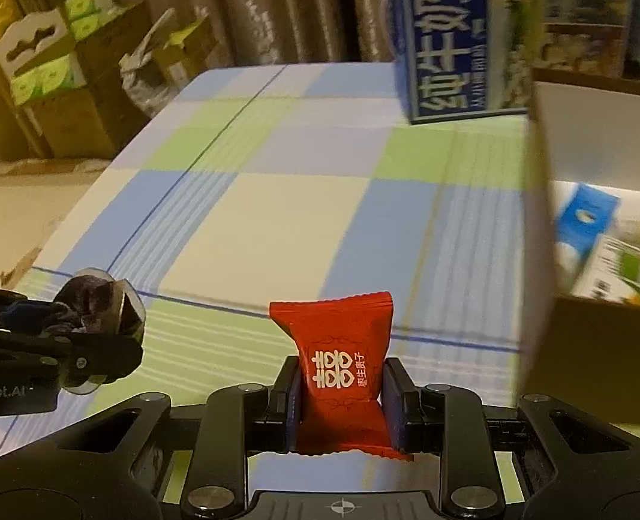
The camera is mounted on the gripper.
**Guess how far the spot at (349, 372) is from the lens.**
13 cm

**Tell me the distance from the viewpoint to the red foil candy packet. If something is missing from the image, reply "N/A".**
13 cm

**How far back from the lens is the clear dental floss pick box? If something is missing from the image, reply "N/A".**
N/A

